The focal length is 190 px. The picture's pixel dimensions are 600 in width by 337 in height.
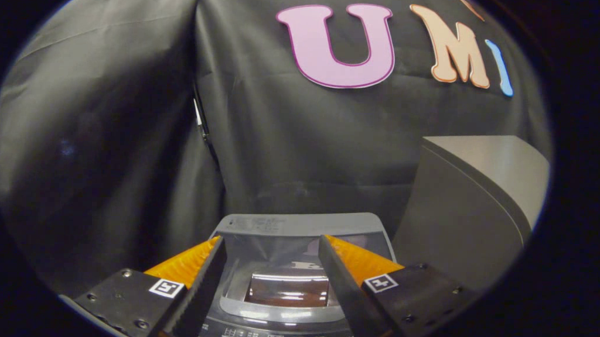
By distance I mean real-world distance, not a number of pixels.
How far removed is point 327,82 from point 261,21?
20.0 centimetres

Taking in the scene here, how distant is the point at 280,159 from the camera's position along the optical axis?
0.391 m

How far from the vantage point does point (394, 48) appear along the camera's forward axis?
0.282 metres

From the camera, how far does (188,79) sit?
316 mm

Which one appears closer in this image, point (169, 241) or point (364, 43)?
point (364, 43)

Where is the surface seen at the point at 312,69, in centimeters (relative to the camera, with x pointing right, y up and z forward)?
(2.8, 21.2, 31.5)

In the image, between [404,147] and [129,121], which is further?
[404,147]

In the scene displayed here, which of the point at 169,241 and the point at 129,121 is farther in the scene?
the point at 169,241

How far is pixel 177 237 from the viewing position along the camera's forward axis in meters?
0.340

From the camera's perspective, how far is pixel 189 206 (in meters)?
0.364

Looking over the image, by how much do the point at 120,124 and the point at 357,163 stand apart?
45.9 centimetres

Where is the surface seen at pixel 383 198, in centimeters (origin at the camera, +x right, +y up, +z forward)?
(20.1, -8.1, 42.6)

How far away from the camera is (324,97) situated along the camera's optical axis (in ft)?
1.120

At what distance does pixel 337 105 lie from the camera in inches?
13.66

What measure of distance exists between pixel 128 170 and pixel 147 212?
106mm

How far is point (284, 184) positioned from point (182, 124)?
0.266m

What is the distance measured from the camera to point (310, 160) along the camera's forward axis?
0.392 m
